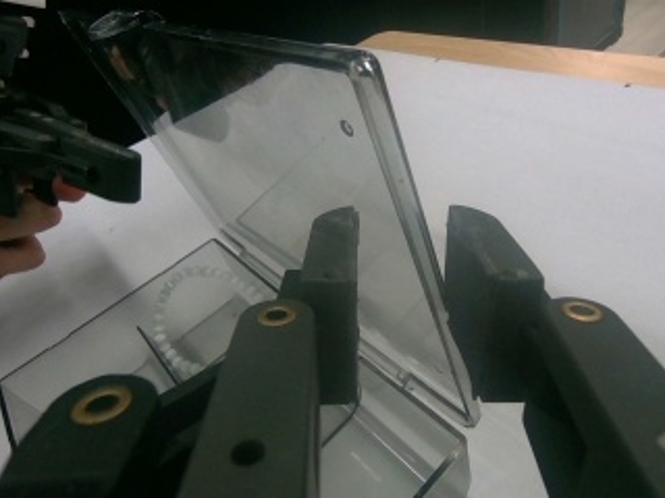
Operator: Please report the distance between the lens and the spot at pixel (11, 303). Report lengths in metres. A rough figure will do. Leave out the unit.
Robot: 0.35
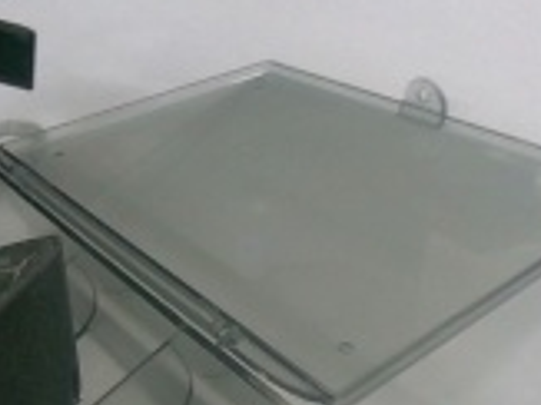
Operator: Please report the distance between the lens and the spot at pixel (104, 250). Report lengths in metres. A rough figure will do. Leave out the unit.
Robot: 0.19
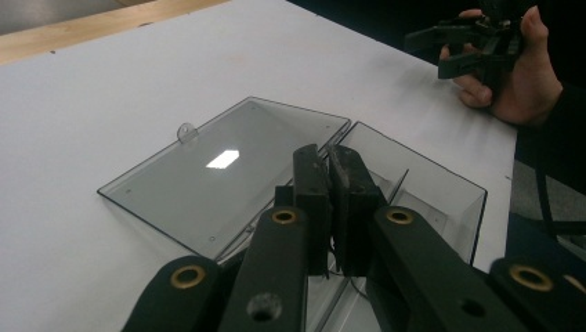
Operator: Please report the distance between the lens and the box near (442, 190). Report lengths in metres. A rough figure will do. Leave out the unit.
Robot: 0.27
